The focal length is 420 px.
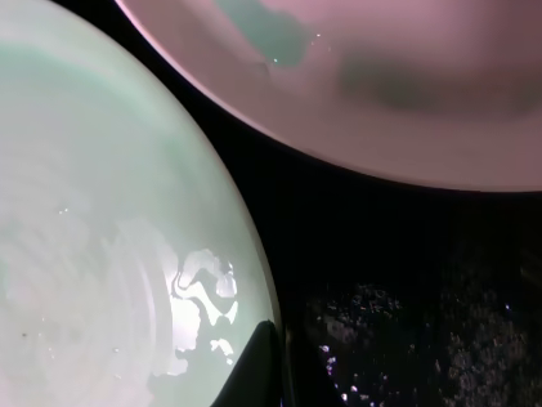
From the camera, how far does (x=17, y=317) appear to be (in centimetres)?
13.5

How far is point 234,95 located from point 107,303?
75 mm

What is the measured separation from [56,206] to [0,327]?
4.9 centimetres

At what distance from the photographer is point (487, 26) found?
3.65 inches

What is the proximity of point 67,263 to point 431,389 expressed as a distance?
0.367 feet

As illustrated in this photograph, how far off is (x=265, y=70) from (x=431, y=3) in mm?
41

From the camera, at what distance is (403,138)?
93mm

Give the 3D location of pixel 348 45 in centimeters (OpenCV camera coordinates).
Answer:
(1.8, -3.8, 9.9)

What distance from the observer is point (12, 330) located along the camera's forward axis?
0.136 metres

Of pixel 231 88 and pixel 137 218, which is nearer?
pixel 231 88

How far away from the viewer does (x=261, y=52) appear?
4.05 inches

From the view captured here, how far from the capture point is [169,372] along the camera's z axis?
12.6 centimetres

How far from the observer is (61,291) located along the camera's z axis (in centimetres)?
13.0

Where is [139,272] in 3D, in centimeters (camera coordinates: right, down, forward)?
(-3.9, 2.0, 12.3)

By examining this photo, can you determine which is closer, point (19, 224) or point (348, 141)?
point (348, 141)

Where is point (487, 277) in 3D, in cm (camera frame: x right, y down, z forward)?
(5.5, 1.9, 10.6)

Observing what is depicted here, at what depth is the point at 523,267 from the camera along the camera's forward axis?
10.3 cm

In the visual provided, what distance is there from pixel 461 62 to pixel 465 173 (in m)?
0.030

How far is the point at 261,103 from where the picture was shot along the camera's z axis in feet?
0.322

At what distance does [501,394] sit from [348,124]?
0.269 feet
